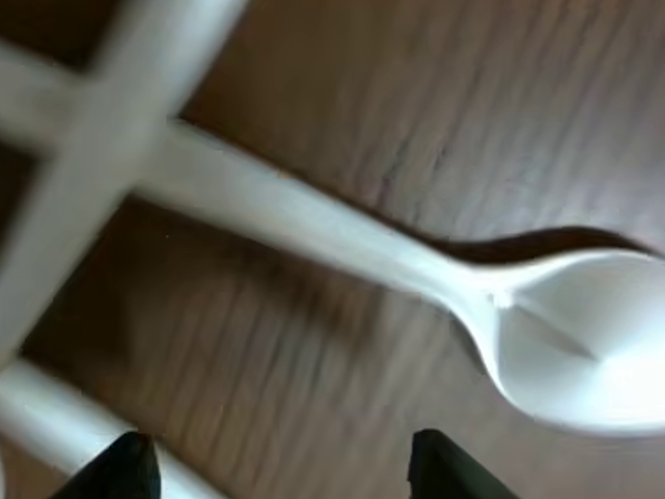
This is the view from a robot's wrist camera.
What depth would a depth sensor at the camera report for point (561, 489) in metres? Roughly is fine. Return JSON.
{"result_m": 0.13}

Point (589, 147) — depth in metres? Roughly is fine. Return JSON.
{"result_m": 0.10}

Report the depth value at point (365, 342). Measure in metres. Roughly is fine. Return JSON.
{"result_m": 0.11}

